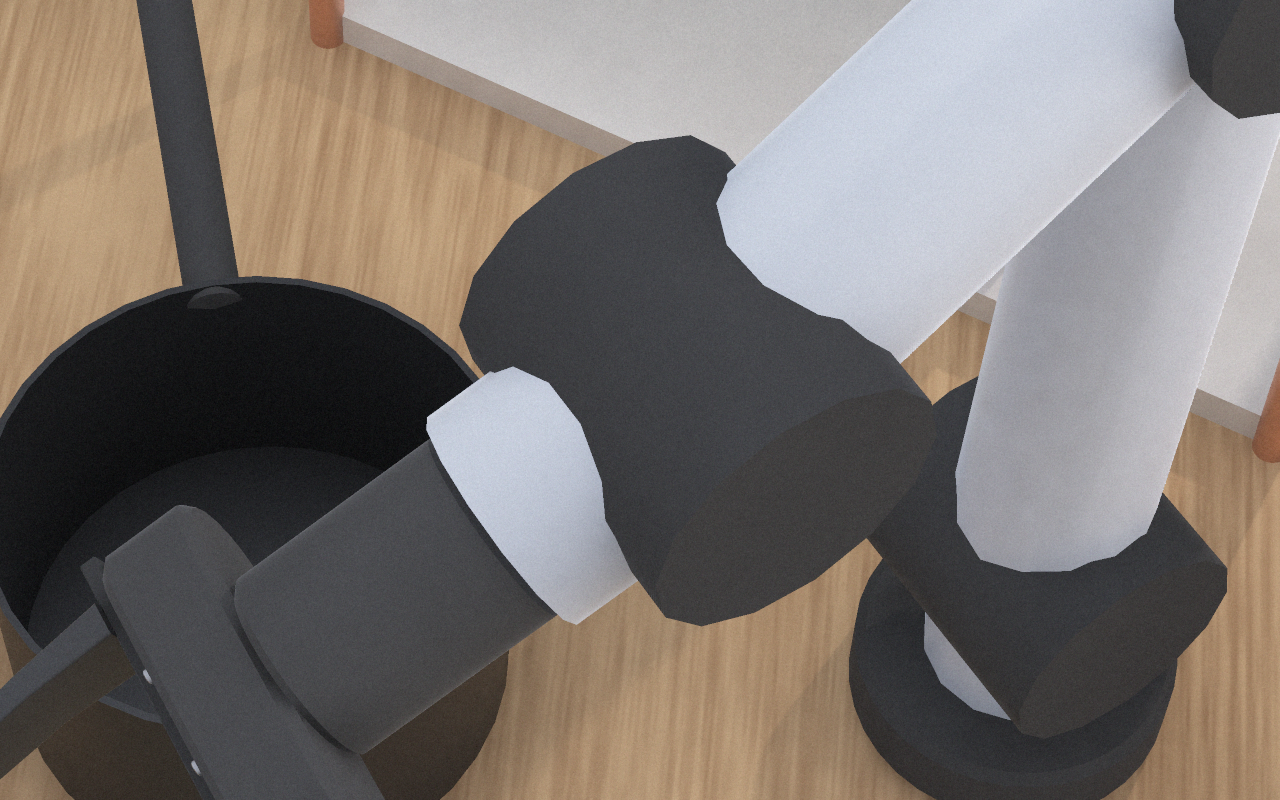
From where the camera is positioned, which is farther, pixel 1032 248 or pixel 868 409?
pixel 1032 248

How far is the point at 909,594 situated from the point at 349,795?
0.435 m

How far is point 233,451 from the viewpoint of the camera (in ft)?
4.788

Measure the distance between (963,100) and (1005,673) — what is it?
351 millimetres

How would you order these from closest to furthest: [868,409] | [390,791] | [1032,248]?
[868,409], [1032,248], [390,791]

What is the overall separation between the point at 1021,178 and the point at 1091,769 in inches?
16.39

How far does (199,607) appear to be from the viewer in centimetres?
103.4

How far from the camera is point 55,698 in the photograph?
1.066 m

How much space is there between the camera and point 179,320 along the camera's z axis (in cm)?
138.1

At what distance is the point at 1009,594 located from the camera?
4.214ft

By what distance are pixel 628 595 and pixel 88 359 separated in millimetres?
237

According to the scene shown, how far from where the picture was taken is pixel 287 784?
1003 mm

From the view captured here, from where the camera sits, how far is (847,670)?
1.417 metres

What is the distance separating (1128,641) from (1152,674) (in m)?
0.047

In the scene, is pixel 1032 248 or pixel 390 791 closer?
pixel 1032 248

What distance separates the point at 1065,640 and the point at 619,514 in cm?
32.2

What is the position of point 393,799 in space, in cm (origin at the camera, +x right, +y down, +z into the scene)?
(-9.3, 15.1, 134.4)

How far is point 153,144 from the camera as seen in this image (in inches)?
61.07

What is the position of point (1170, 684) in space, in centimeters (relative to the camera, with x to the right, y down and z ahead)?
(20.6, 11.0, 138.1)

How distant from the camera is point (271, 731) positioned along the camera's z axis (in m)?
1.011

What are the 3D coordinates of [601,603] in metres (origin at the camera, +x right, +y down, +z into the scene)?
(-0.011, 0.059, 1.030)

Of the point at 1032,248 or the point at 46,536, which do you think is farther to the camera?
the point at 46,536

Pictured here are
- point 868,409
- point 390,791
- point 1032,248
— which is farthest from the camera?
point 390,791
